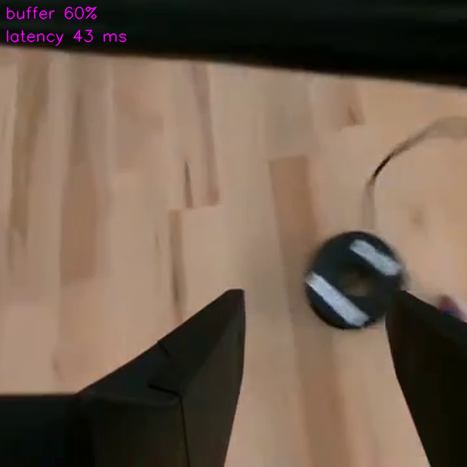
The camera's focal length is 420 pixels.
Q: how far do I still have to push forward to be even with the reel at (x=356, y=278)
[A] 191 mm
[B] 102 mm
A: A
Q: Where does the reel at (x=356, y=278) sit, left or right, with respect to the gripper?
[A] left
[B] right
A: B
